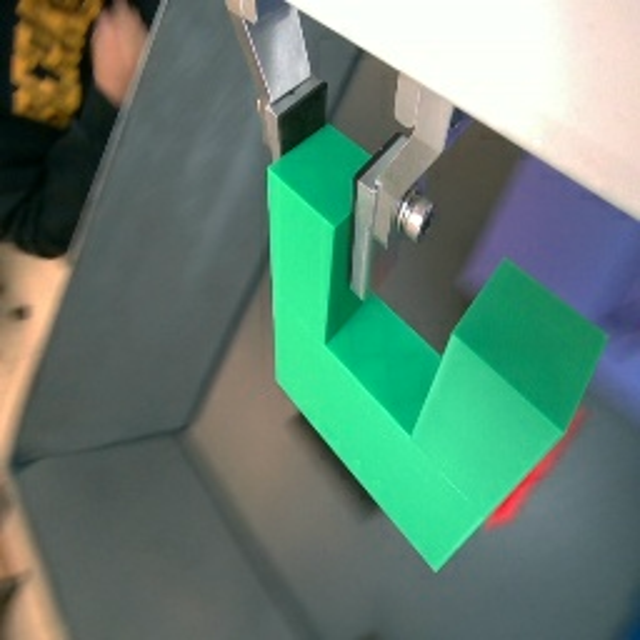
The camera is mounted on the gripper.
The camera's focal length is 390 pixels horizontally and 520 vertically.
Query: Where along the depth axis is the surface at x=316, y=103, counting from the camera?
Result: Roughly 13.3cm.
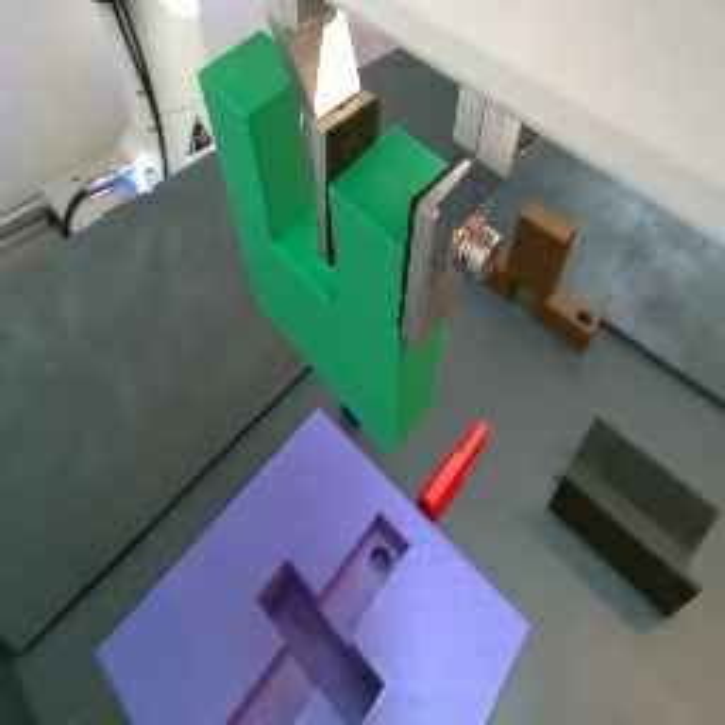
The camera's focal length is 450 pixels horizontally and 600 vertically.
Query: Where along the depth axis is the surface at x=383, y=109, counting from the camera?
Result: Roughly 58.6cm.
